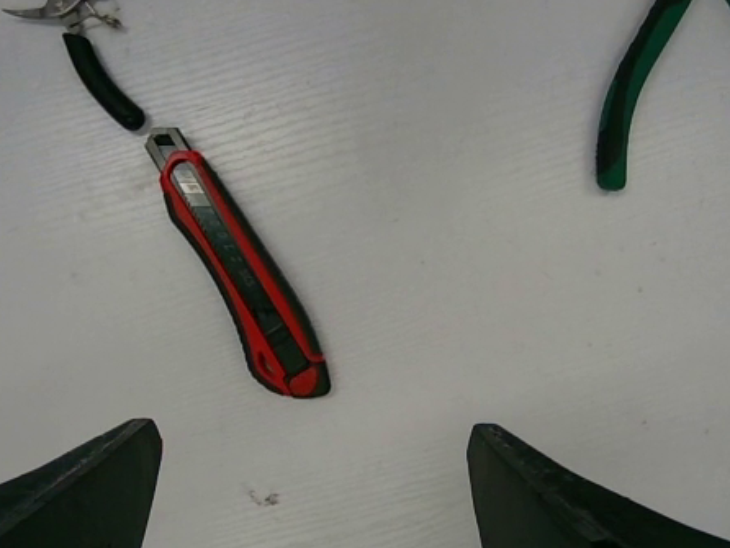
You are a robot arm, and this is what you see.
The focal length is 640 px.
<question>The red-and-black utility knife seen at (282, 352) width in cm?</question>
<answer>3.1 centimeters.</answer>
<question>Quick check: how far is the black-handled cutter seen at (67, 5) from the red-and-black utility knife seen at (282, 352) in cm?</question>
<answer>20.8 centimeters.</answer>
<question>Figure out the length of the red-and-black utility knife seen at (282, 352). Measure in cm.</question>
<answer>15.5 centimeters.</answer>
